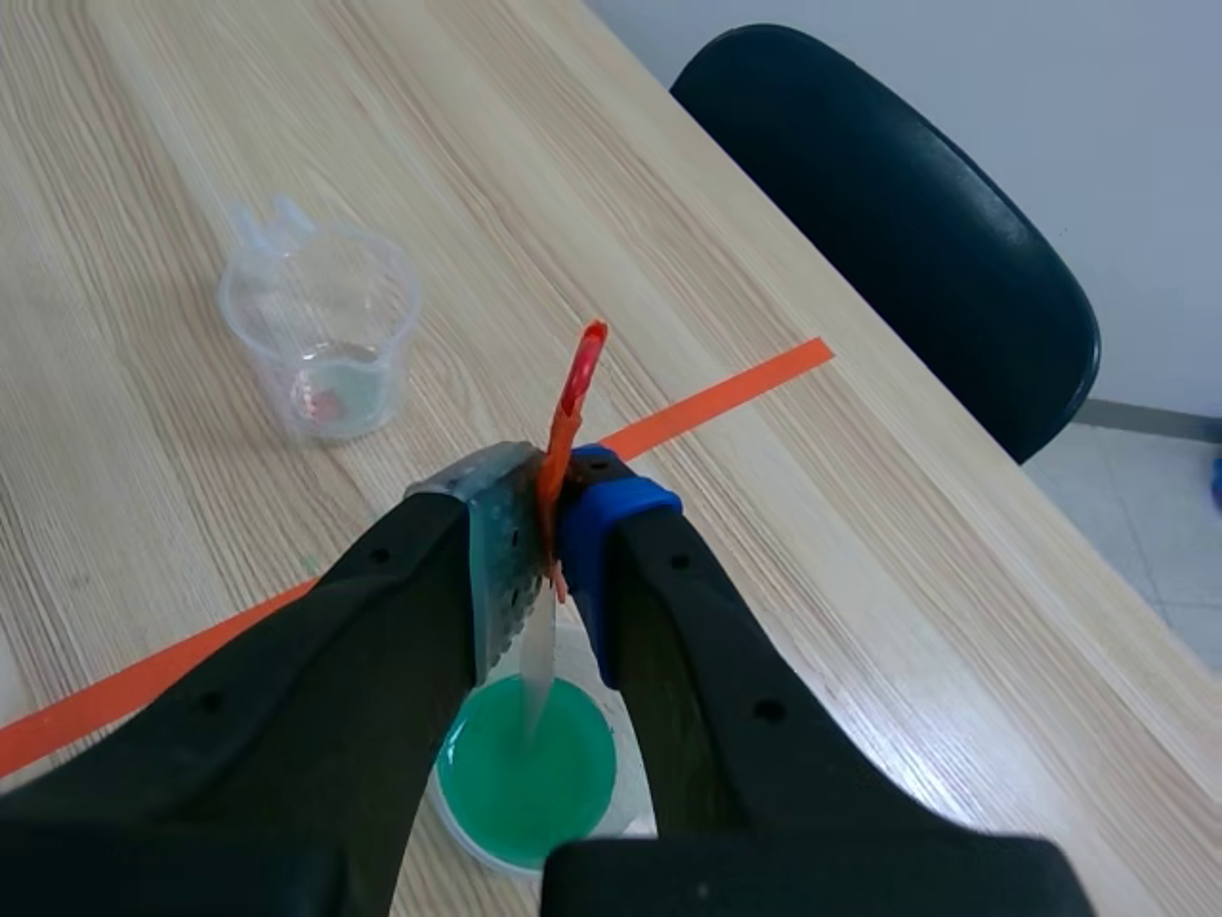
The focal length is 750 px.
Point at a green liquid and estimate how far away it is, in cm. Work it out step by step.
Location: (524, 793)
Opposite edges: (454, 814), (602, 716)
Size in pixels = √((602 − 454)² + (814 − 716)²) = 178 px
Actual size ≈ 7.8 cm
Depth = focal length × actual size / size in pixels = 750 × 7.8 / 178 = 32.9 cm
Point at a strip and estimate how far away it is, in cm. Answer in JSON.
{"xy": [41, 734], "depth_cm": 31.8}
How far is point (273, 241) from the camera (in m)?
0.38
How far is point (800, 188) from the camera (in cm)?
61.8
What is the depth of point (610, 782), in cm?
33.9
